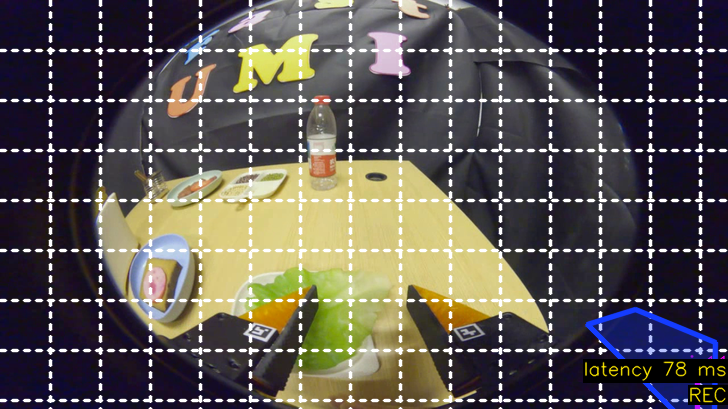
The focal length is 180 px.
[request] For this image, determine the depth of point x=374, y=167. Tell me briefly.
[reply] Roughly 56.1cm from the viewpoint.
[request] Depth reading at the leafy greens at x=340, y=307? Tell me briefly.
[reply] 14.6cm or so.
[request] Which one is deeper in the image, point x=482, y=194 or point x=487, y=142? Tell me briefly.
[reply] That would be point x=482, y=194.
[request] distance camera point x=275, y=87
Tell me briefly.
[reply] Depth: 48.1cm.
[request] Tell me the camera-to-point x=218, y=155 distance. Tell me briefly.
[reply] 55.2cm, roughly.
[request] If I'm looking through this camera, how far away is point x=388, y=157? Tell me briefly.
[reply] It's 76.3cm away.
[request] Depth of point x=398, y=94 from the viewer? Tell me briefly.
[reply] Close to 59.7cm.
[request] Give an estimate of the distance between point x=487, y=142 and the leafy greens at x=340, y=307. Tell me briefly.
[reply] Estimated: 81.5cm.
